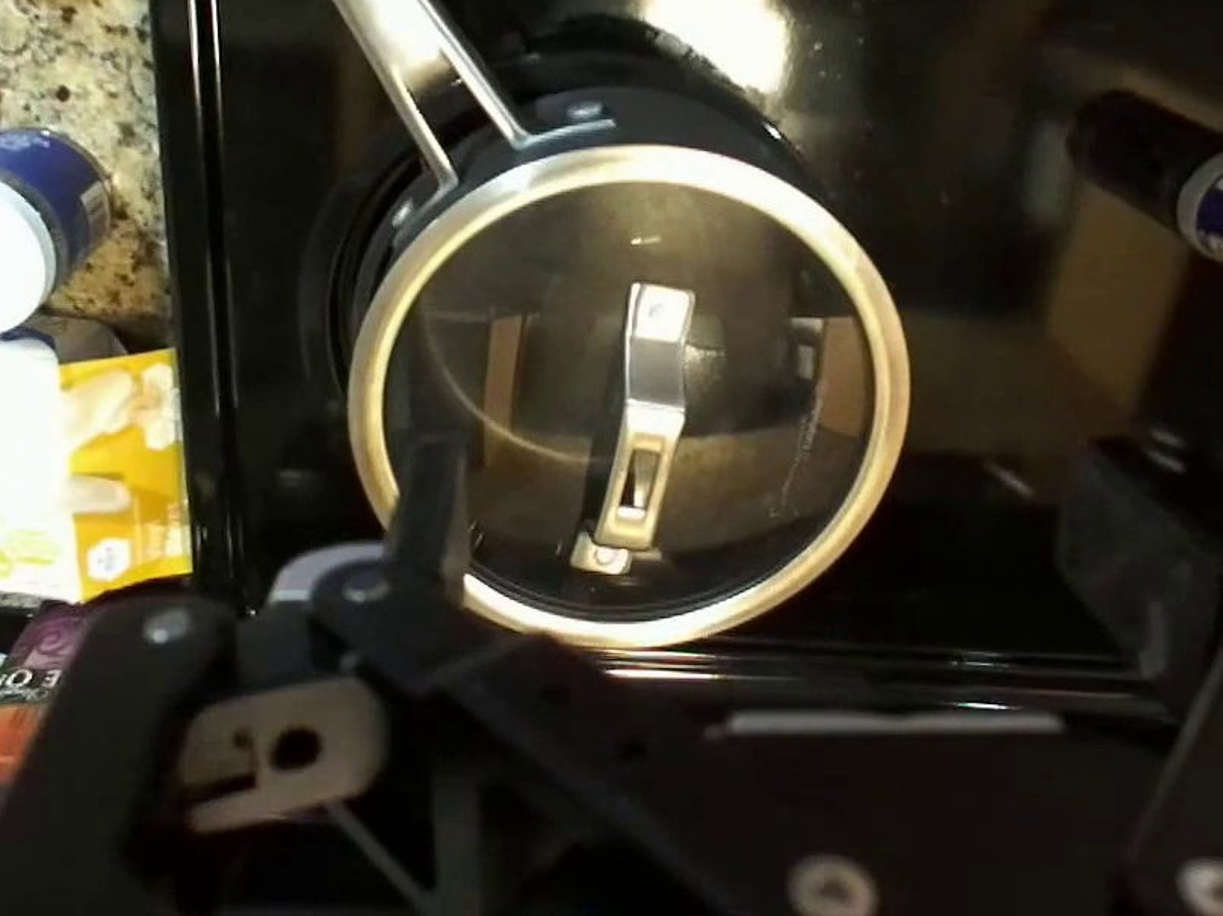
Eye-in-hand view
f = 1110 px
**Sweeping a ruler's edge bottom-to-top across the picture, which object does it meet first, the lid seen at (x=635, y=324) or the handle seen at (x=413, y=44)?**
The lid.

**If the handle and the lid got mixed up and traded places, where would the lid sit relative to the handle afterward, right or left?**
Left.

**With scissors working down from the picture's top, which of the lid or the handle do they reach first?**
The handle.

**Suppose a light puff of air blows the lid slightly toward the camera's right. Do the lid and the handle end up closer together or further apart?**
Further apart.

